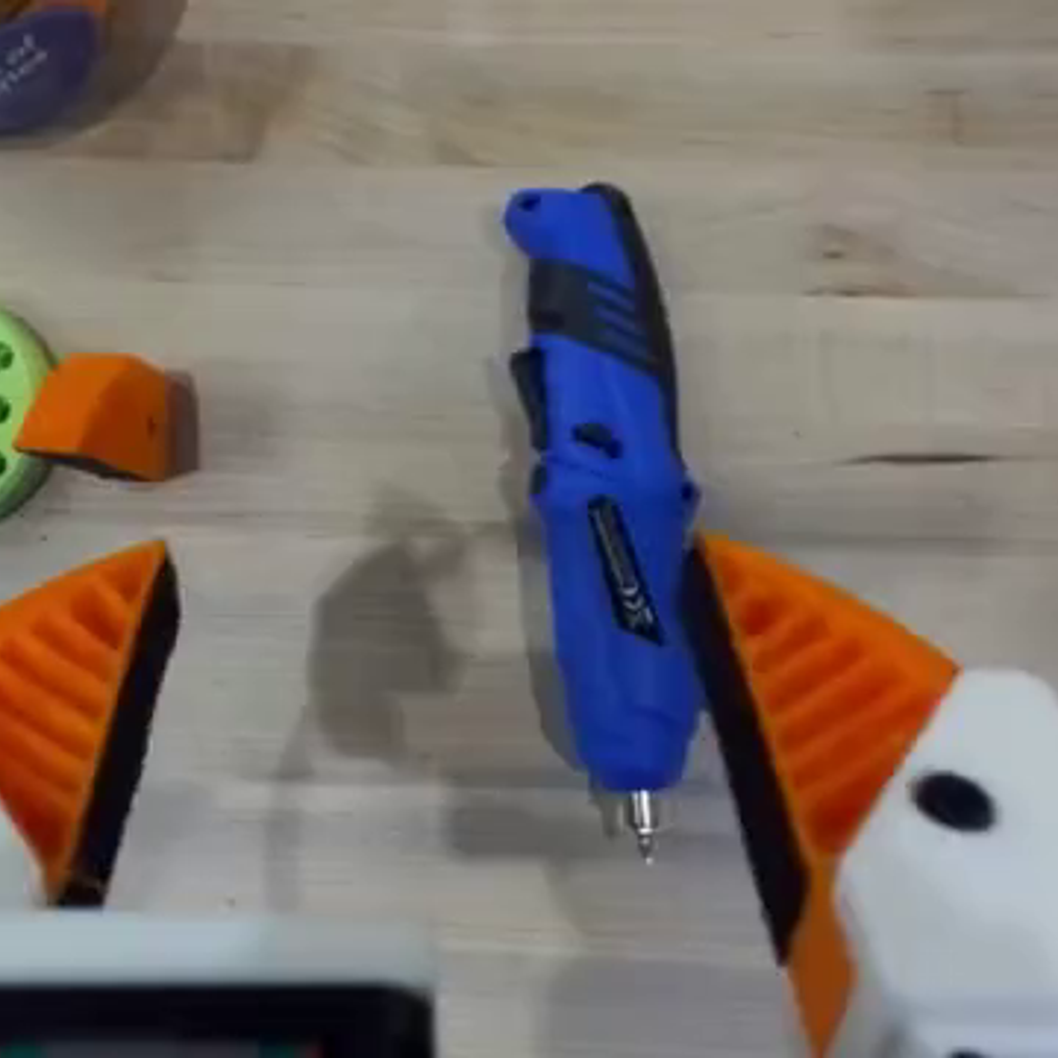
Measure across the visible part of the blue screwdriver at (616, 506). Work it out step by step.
Physical span ≈ 19.8 cm
Opposite edges: (566, 192), (661, 787)
Span in the image = √((661 - 566)² + (787 - 192)²) = 603 px
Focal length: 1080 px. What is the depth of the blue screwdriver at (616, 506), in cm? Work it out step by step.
Depth = focal length × physical span / span in the image = 1080 × 19.8 / 603 = 35.5 cm
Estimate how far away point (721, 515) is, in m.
0.385
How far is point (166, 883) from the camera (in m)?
0.386
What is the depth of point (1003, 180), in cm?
38.9
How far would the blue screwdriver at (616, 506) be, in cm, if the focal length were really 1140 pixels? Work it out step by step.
Depth = focal length × physical span / span in the image = 1140 × 19.8 / 603 = 37.4 cm
